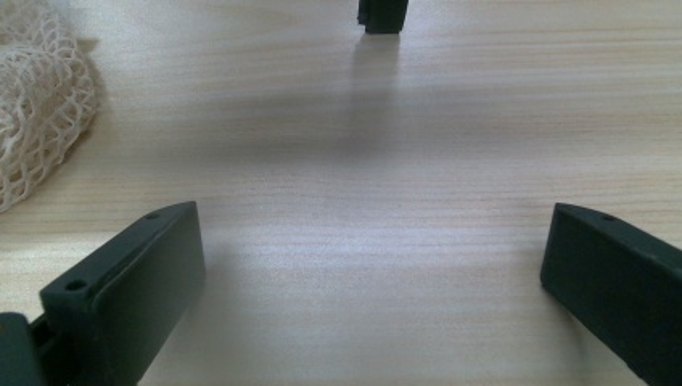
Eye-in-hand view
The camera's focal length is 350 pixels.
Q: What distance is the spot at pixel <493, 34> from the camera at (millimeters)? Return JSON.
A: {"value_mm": 140}
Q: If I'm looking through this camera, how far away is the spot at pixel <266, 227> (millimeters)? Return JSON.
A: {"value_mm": 102}
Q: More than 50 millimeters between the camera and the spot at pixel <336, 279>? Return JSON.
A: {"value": true}
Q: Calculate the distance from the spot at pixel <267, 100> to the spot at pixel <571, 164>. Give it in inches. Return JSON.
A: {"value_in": 4.1}
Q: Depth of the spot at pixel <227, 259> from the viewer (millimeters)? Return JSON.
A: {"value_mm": 97}
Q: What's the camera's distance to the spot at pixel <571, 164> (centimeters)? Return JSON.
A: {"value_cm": 11.2}
